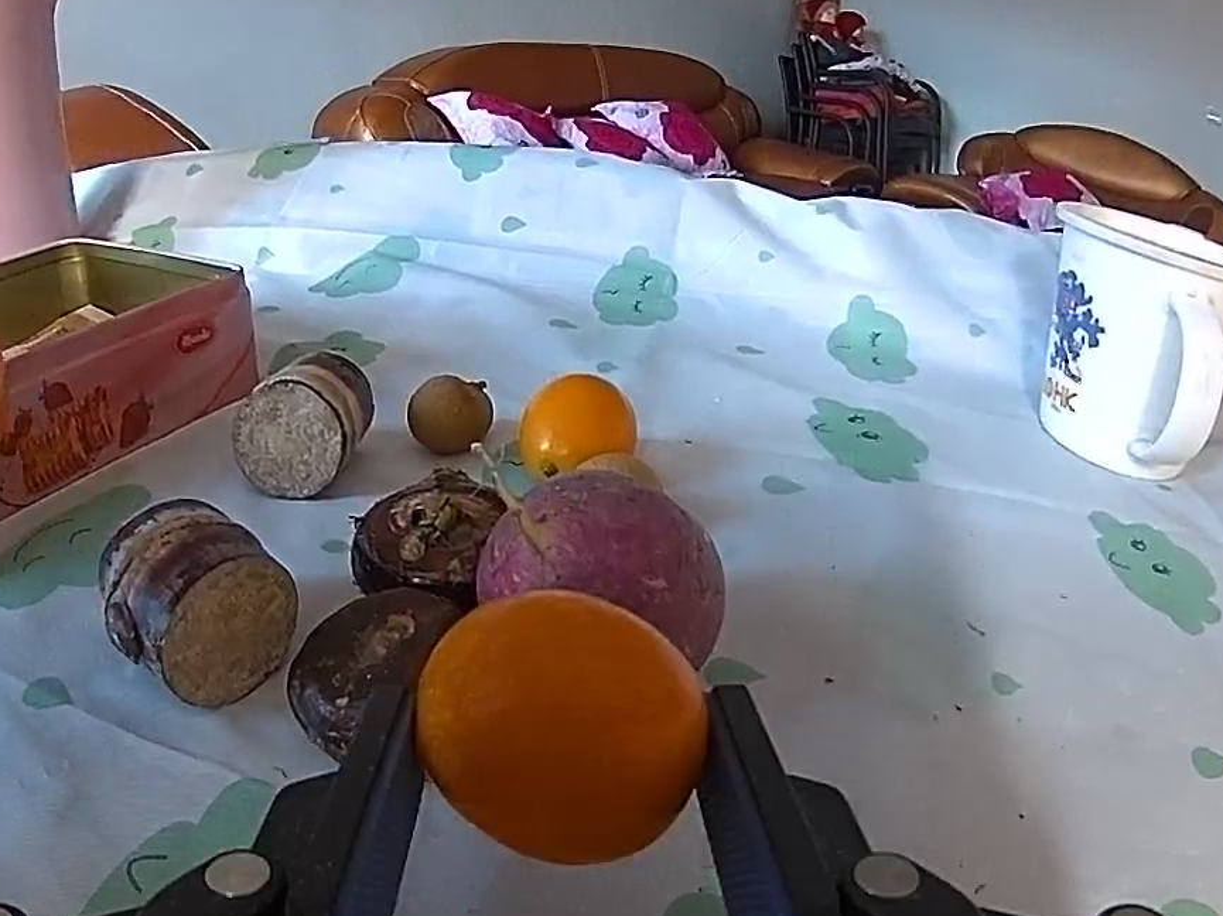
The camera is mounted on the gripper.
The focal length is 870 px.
For the orange at (562, 720) and the white mug to be equally far from the camera by moving only the orange at (562, 720), should the orange at (562, 720) go away from the camera or toward the camera?
(A) toward the camera
(B) away from the camera
B
Would pushing the dark brown round fruit at (366, 649) toward the white mug send it rightward in this image?
(A) no
(B) yes
B
To slide the dark brown round fruit at (366, 649) horizontally in the image until it touches the white mug, which way does the dark brown round fruit at (366, 649) move, left or right?
(A) right
(B) left
A
With y pointing up, when moving the mouse from the dark brown round fruit at (366, 649) to the white mug, is the vertical offset positive or negative?
(A) positive
(B) negative
A
If a cord tied at the lens exactly reached the white mug, would it be too short for the orange at (562, 720)?
(A) no
(B) yes
A
